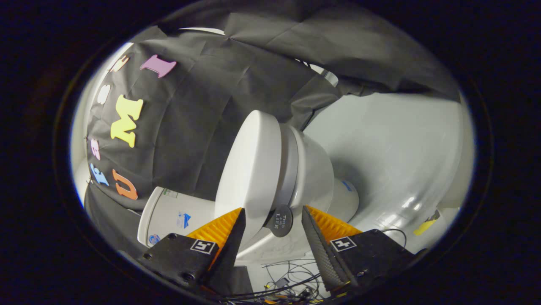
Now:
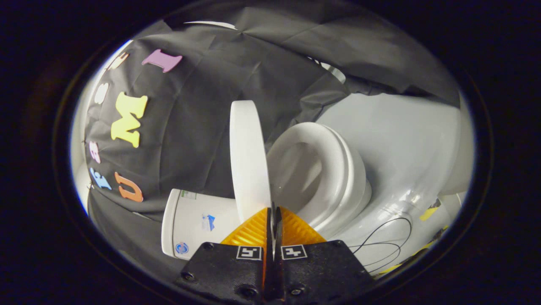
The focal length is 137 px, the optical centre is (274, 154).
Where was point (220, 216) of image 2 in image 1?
[195, 215]
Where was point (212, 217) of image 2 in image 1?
[188, 216]
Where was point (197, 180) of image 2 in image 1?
[188, 182]
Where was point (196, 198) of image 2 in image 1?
[177, 197]
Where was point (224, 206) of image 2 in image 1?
[201, 207]
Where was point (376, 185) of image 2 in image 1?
[364, 195]
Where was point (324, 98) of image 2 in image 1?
[315, 102]
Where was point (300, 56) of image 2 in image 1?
[288, 59]
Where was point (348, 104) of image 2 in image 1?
[340, 107]
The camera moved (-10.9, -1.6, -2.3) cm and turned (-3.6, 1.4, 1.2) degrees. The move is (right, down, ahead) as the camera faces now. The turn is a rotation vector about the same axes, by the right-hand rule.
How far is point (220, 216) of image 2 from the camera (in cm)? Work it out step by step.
Match in image 1: (195, 215)
Lens distortion: too large to triangulate
Depth ≈ 46.0 cm
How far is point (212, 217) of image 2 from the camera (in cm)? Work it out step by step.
Match in image 1: (188, 216)
Lens distortion: too large to triangulate
Depth ≈ 43.6 cm
